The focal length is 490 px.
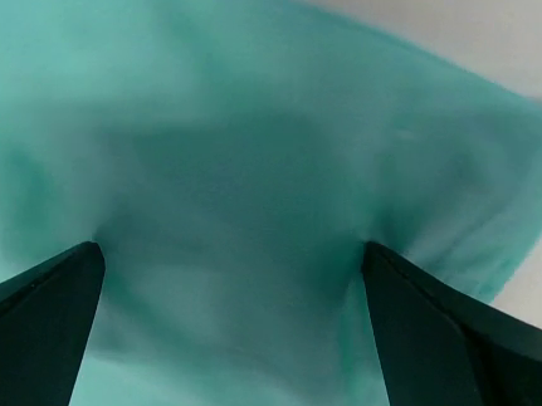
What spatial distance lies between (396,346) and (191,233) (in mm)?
65

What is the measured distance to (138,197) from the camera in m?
0.14

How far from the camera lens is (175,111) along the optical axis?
12.7 centimetres

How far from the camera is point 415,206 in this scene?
142 millimetres

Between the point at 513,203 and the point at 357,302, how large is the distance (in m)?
0.06

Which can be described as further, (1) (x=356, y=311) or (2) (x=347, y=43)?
(1) (x=356, y=311)

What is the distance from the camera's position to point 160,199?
14.0cm

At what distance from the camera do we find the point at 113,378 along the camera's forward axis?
0.17m

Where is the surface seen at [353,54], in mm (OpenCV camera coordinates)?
(20, -36, 121)

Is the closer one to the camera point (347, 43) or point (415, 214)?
point (347, 43)

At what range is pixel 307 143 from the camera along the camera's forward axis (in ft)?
0.43

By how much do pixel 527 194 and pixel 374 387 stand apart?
0.281 feet

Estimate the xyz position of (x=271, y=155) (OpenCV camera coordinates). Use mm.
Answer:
(0, -13, 134)

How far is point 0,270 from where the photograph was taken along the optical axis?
0.15m

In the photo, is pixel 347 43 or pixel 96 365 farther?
pixel 96 365

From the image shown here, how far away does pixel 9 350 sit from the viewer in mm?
92

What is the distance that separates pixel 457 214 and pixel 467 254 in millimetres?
15
